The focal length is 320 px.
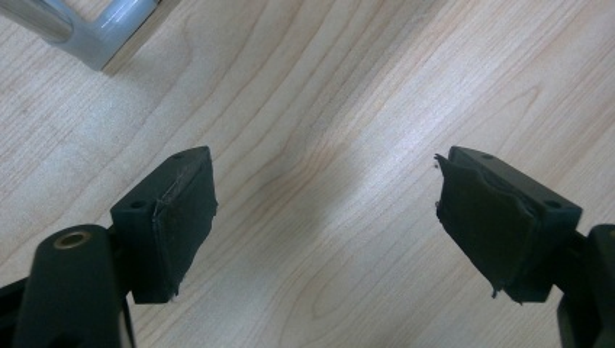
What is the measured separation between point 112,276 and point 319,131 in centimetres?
9.9

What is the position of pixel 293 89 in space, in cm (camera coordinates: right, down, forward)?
(-0.6, -3.7, 13.6)

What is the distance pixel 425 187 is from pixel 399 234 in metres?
0.03

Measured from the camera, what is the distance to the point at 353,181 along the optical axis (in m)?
0.14

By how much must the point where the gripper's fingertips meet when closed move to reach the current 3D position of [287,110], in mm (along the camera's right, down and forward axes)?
(-13, -23, 29)

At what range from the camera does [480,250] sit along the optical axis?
0.277 ft

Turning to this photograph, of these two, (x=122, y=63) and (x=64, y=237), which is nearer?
(x=64, y=237)

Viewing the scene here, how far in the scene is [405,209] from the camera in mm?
147

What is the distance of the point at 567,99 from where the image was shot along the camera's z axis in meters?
0.15

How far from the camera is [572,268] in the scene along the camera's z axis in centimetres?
6.6

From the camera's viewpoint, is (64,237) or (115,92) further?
(115,92)

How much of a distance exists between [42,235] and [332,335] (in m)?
0.13

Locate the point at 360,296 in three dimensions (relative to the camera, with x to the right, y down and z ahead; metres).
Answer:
(0.025, 0.057, 0.147)

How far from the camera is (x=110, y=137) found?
0.420 feet

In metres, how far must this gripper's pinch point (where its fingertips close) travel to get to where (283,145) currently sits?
0.03

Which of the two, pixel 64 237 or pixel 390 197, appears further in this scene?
pixel 390 197

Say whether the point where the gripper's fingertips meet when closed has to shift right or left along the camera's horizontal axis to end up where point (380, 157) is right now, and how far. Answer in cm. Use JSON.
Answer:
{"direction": "right", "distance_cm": 2.9}

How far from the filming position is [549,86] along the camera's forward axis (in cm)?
15.2

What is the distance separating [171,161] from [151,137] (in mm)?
46

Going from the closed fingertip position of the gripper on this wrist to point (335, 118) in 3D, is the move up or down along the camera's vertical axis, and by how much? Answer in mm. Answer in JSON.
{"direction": "up", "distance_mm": 20}

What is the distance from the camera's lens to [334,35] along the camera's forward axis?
0.449ft

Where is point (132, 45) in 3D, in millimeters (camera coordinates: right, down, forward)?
(-71, -52, 127)

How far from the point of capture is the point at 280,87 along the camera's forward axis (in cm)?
13.5

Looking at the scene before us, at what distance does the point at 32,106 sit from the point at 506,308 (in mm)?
232
